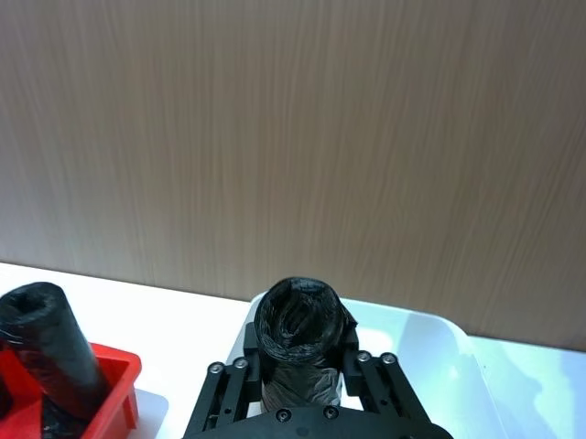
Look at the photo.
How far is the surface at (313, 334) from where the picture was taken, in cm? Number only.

14

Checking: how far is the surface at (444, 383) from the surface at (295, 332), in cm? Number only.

25

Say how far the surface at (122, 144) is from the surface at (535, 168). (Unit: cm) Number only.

45

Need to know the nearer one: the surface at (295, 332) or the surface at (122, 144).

surface at (295, 332)

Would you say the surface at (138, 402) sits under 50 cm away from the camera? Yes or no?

yes

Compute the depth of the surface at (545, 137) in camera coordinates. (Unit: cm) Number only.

35

